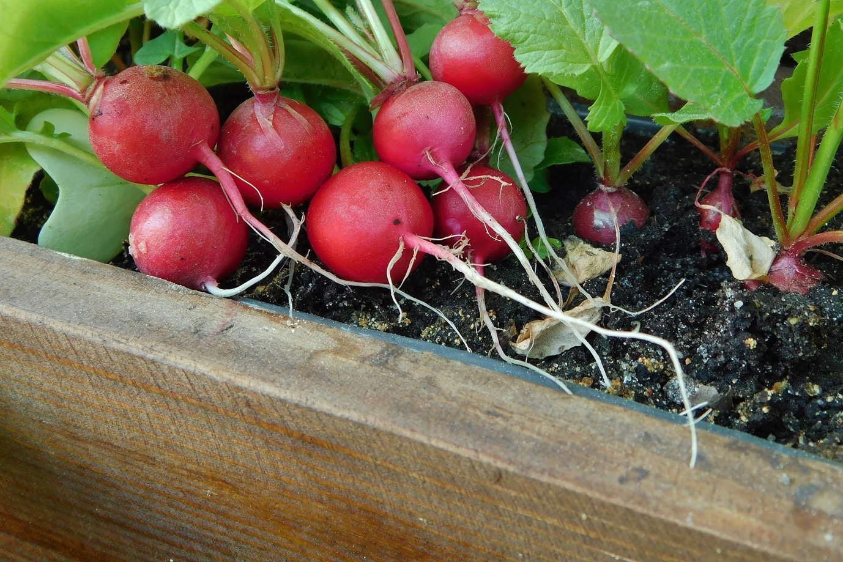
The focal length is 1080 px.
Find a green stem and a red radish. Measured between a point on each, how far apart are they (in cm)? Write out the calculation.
Green stem: at (842, 109), depth ≈ 23.3 cm
Red radish: at (367, 222), depth ≈ 25.6 cm
Gap in the image plane ≈ 10.7 cm
Depth gap = 25.6 - 23.3 = 2.3 cm
Distance = √(gap in the image plane² + depth gap²) = √(10.7² + 2.3²) = 10.9 cm
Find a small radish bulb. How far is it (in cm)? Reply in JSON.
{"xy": [187, 233], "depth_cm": 25.7}
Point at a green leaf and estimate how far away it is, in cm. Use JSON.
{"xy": [683, 12], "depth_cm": 22.2}
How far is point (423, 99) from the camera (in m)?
0.27
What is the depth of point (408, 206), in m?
0.26
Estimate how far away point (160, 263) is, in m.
0.26
